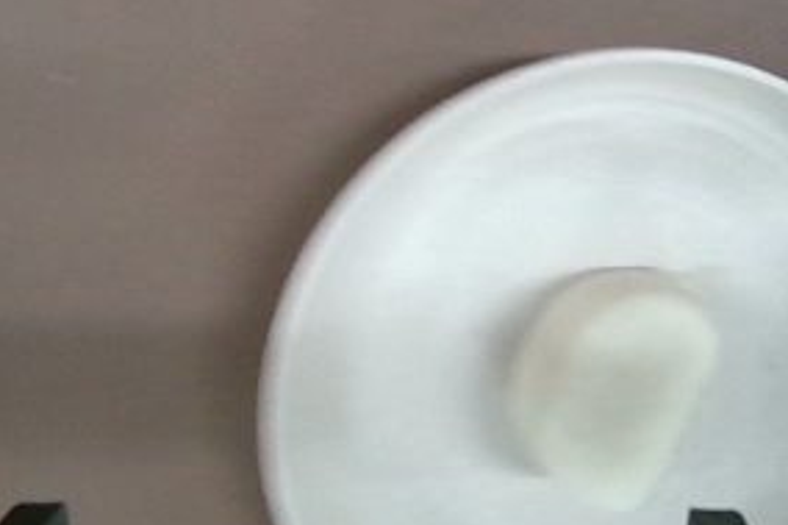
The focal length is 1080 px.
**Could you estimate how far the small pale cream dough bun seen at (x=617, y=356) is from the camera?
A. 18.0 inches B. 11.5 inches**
B

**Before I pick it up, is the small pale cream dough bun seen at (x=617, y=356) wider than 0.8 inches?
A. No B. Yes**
B

